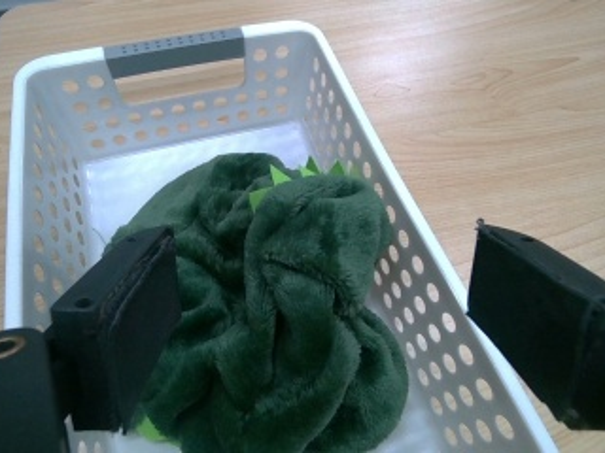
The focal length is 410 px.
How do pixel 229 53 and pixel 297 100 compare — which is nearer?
pixel 229 53

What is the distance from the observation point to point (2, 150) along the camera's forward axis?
27.2 cm

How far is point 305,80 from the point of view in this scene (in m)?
0.268

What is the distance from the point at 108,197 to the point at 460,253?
0.227 meters

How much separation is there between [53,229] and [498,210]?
0.885 ft

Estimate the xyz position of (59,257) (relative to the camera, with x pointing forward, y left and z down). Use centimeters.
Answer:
(19.3, 11.8, 1.5)

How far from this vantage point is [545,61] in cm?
37.1

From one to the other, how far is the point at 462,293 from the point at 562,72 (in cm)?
30.1

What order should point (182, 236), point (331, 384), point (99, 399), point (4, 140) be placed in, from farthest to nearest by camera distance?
point (4, 140) > point (182, 236) > point (331, 384) > point (99, 399)

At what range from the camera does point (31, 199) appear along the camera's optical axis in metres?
0.179

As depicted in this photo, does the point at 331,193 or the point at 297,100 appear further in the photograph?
the point at 297,100

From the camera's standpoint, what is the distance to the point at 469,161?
0.995ft

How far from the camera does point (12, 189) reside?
17.1 centimetres

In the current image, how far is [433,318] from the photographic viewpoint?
0.185 meters

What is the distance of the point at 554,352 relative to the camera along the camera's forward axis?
75 millimetres

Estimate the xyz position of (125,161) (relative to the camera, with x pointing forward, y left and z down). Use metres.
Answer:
(0.273, 0.120, -0.044)

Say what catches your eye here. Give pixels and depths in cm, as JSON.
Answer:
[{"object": "green plush cloth", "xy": [288, 302], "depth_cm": 14.8}]

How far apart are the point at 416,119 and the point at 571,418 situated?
0.905 feet
